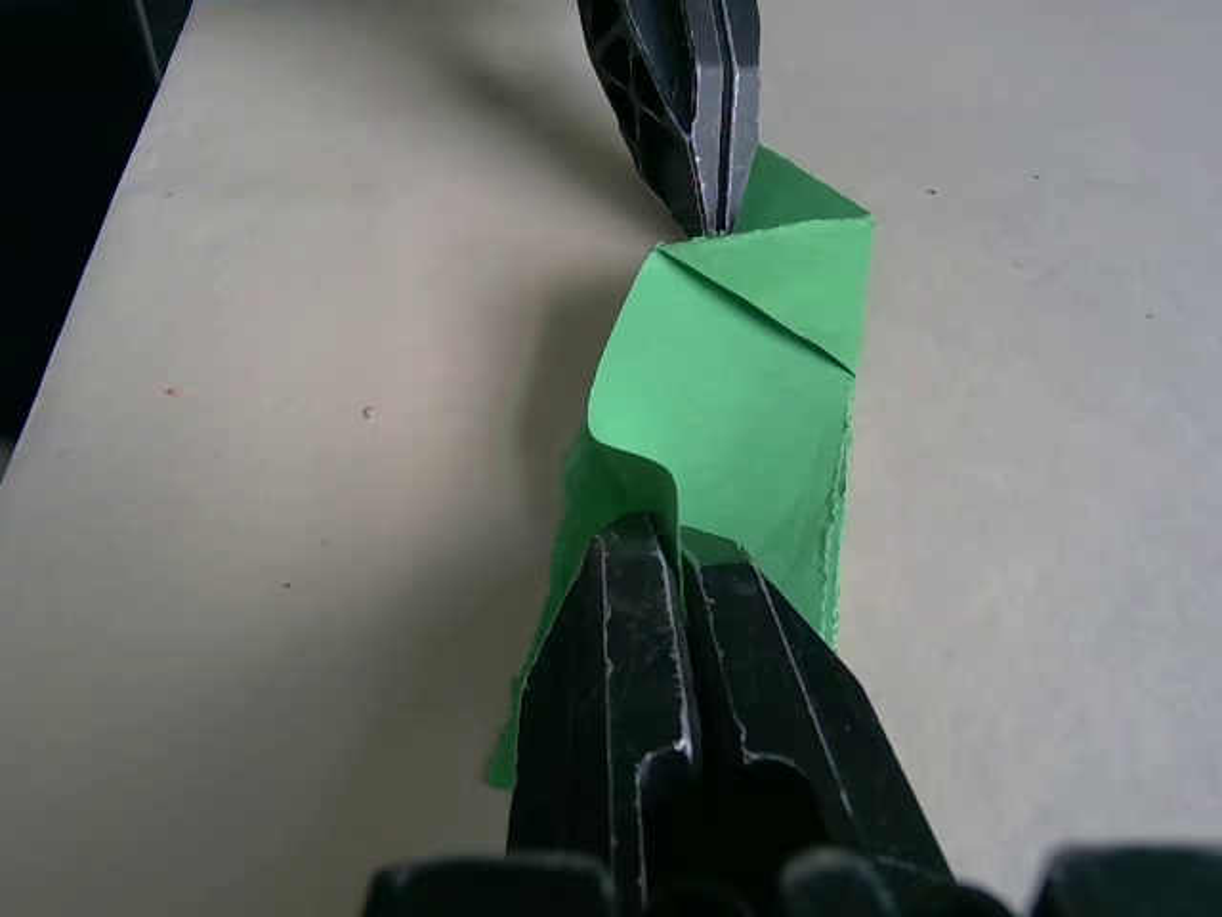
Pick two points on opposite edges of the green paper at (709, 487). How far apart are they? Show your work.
Actual span ≈ 4.4 cm
Edge pixels: (570, 452), (842, 521)
Apparent span = sqrt((842 - 570)^2 + (521 - 452)^2) = 281 px
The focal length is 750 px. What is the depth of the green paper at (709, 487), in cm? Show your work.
Depth = focal length * actual span / apparent span = 750 * 4.4 / 281 = 11.7 cm
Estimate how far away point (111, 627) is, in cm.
9.5
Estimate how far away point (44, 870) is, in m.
0.08
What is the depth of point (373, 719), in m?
0.09
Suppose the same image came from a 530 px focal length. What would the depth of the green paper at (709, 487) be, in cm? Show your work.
Depth = focal length * actual span / apparent span = 530 * 4.4 / 281 = 8.3 cm
